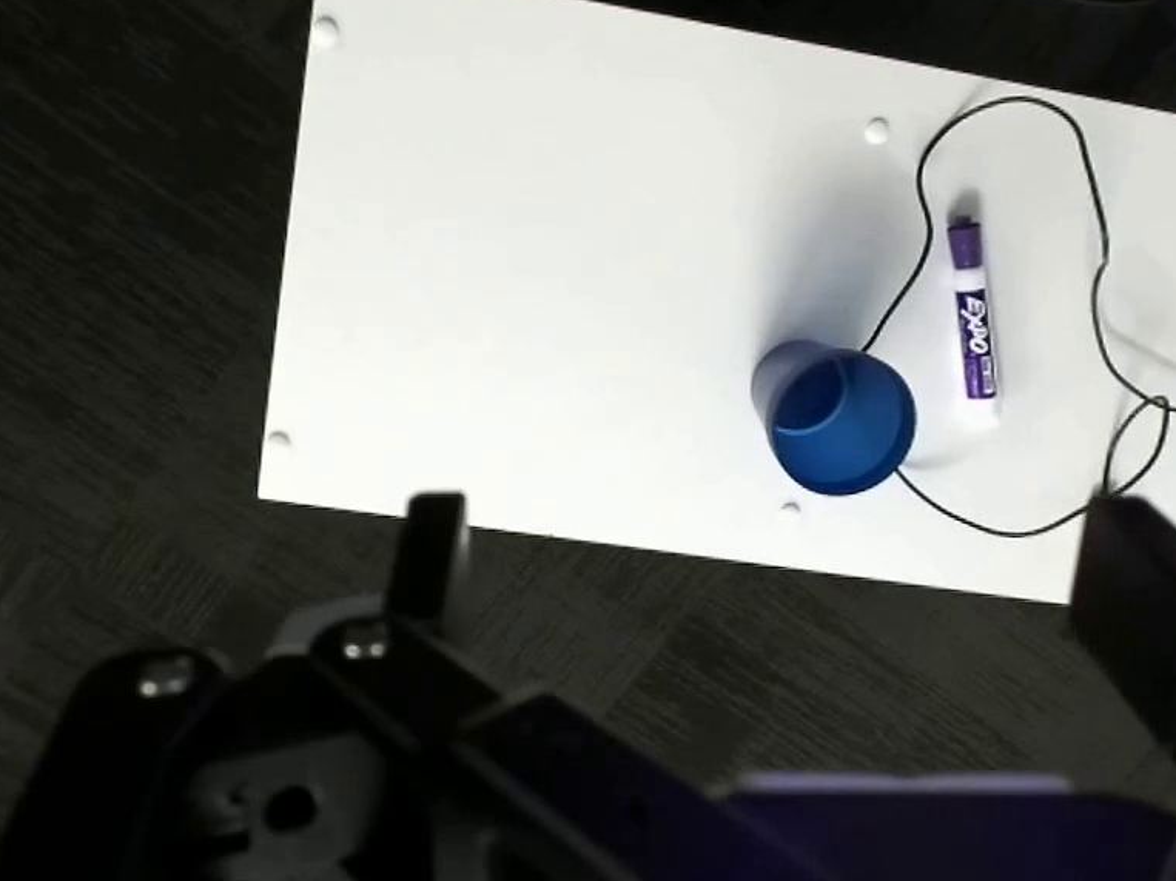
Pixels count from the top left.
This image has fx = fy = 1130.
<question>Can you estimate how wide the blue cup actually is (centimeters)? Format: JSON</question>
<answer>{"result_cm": 8.1}</answer>
